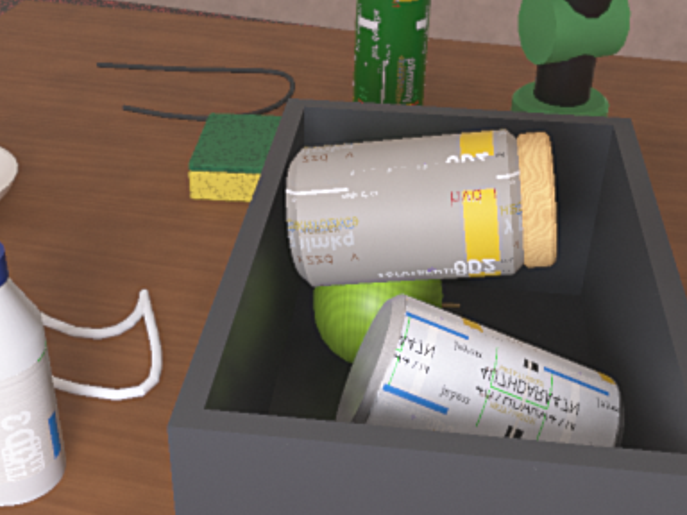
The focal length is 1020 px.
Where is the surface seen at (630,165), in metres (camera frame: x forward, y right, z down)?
(0.551, 0.152, -0.048)

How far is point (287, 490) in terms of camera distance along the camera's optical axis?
374 mm

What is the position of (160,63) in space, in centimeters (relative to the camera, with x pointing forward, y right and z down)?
(98.6, -17.6, -18.6)

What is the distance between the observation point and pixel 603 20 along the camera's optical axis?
79.2cm

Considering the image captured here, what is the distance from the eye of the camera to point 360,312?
53.9cm

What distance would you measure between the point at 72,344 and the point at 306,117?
194 mm

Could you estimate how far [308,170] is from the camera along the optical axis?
495 millimetres

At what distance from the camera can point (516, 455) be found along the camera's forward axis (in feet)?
1.168

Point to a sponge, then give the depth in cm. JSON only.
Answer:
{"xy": [231, 156], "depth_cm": 75.3}

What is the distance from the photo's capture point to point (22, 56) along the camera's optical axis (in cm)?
99.5

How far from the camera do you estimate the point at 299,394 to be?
1.848 ft

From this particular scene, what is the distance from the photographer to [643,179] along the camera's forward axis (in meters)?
0.537

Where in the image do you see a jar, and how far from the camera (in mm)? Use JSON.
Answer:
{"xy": [423, 208], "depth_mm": 480}

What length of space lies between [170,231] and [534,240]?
0.316 metres
